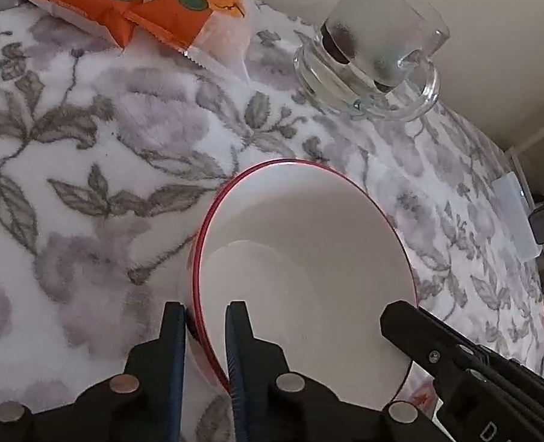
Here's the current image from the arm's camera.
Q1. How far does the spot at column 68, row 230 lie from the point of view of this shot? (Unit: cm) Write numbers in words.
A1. fifteen centimetres

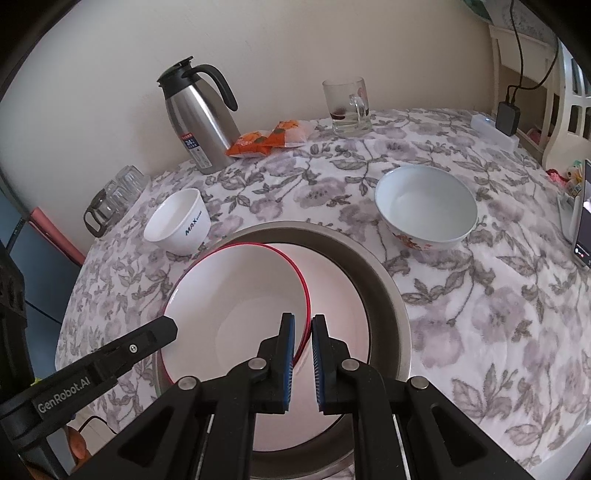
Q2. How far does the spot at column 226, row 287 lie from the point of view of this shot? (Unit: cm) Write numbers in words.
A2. eighteen centimetres

